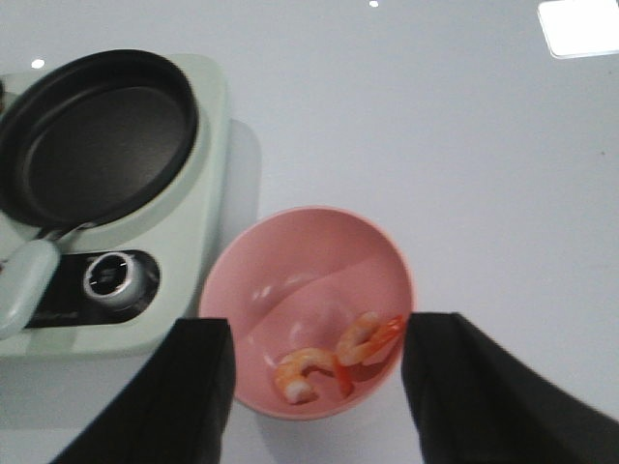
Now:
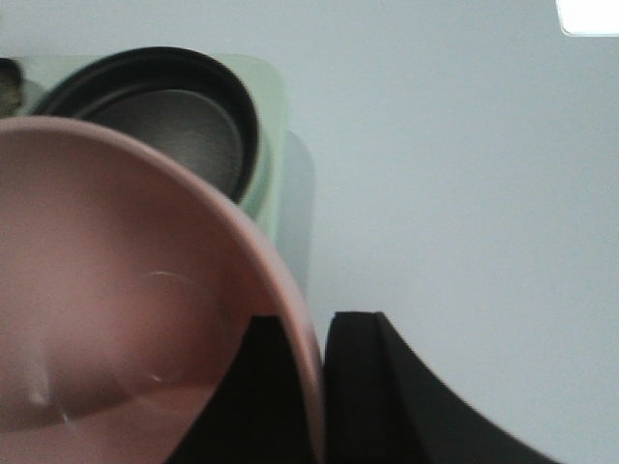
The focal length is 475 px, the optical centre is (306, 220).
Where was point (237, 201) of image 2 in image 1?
[178, 169]
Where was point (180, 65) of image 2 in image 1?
[133, 65]
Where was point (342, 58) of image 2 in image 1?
[288, 60]
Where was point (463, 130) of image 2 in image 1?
[395, 110]
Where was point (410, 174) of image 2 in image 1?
[347, 150]
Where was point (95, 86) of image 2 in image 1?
[61, 89]
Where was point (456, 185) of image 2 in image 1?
[389, 155]
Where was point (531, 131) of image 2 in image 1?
[455, 105]
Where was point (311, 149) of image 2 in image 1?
[259, 136]
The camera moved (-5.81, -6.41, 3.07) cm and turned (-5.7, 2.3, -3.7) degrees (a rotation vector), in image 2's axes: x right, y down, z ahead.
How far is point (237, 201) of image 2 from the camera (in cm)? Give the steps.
In image 1: (178, 169)
Lens distortion: small
Corrected for the turn = (178, 169) rotated by (5.7, -2.3, 3.7) degrees = (160, 111)
Disparity in y = 111 - 201 = -90 px
Pixels from centre = 111 - 220 = -109 px
Depth = (focal length * move down - pixels from centre * move ahead) / disparity = (475 * (-6.41) - (-109) * 3.07) / (-90) = (-3044.75 - (-334.63)) / (-90) = -2710.12 / (-90) = 30.1 cm
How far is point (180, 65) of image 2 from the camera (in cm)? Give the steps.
In image 1: (133, 65)
Lens distortion: small
Corrected for the turn = (133, 65) rotated by (5.7, -2.3, 3.7) degrees = (116, -4)
Disparity in y = -4 - 65 = -69 px
Pixels from centre = -4 - 220 = -224 px
Depth = (focal length * move down - pixels from centre * move ahead) / disparity = (475 * (-6.41) - (-224) * 3.07) / (-69) = (-3044.75 - (-687.68)) / (-69) = -2357.07 / (-69) = 34.2 cm
